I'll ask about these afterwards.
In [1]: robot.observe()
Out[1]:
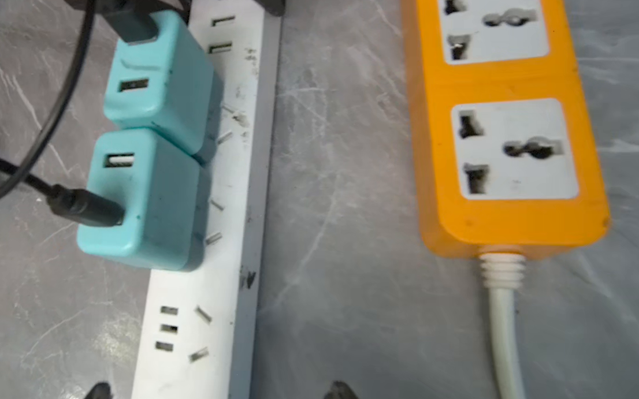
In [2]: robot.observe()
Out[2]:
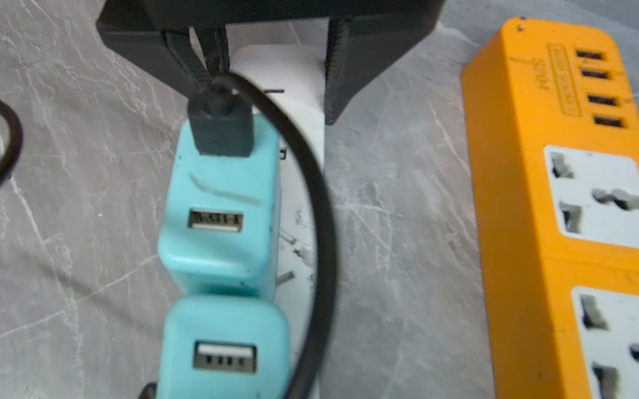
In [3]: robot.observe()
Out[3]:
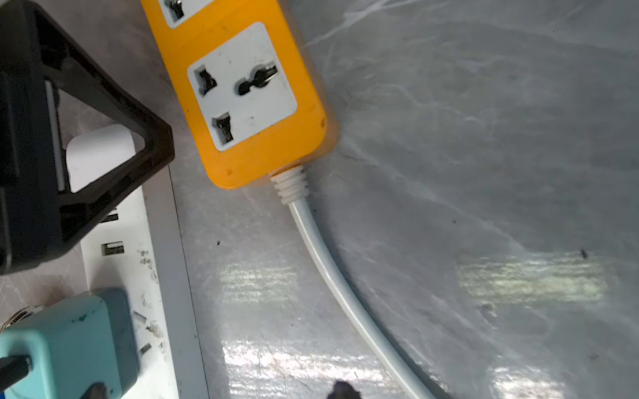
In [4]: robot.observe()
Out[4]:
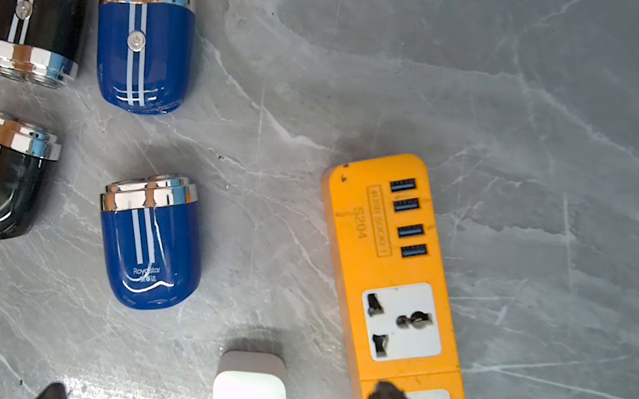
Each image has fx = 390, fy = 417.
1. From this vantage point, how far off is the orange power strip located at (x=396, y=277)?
That's 21.5 cm.
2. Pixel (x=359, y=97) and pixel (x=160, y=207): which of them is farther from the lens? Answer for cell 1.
Pixel (x=359, y=97), I'd say.
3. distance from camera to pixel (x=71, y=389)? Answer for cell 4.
Close to 22.3 cm.
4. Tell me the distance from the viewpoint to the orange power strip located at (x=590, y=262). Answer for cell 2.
Somewhere near 15.9 cm.
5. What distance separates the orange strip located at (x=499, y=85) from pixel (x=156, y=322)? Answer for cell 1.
15.2 cm
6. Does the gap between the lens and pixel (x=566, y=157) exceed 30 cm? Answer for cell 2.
no
